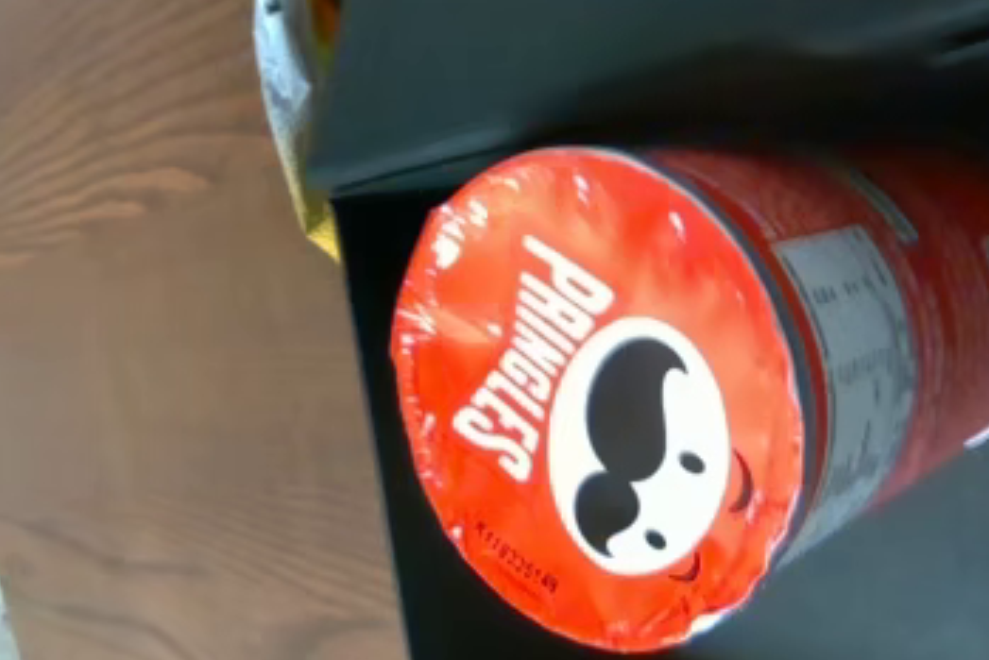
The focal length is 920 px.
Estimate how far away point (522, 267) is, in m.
0.130
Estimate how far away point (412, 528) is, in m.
0.212
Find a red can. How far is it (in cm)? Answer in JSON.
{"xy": [715, 335], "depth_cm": 11.1}
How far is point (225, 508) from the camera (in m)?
0.440
